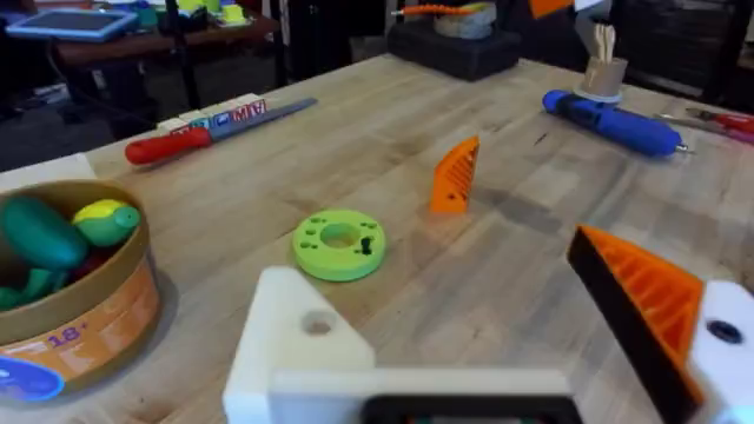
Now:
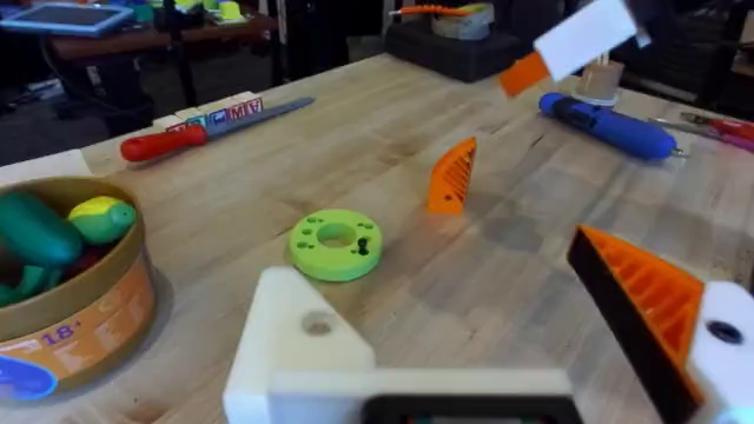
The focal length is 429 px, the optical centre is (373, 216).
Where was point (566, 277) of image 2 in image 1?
[569, 276]
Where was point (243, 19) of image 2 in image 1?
[246, 21]
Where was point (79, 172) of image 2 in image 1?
[84, 175]
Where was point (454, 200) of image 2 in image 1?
[457, 199]
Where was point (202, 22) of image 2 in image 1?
[205, 26]
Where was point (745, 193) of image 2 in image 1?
[751, 189]
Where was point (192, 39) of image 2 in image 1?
[196, 42]
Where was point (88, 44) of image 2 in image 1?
[93, 48]
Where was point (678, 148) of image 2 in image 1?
[683, 144]
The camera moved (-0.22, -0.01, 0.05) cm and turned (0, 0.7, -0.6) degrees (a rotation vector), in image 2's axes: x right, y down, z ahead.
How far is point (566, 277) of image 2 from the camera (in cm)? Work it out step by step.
Same point in image 1: (569, 276)
Lens distortion: small
With the camera's turn undone = (569, 276) rotated by (0, -0.7, 0.6) degrees = (562, 278)
Shift in x = 562 - 566 = -4 px, too small to triangulate
Depth ≈ 41.1 cm
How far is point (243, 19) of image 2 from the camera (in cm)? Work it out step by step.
Same point in image 1: (246, 21)
Lens distortion: small
With the camera's turn undone = (246, 21) rotated by (0, -0.7, 0.6) degrees = (242, 19)
Shift in x = 242 - 243 = -1 px, too small to triangulate
Depth ≈ 149.8 cm
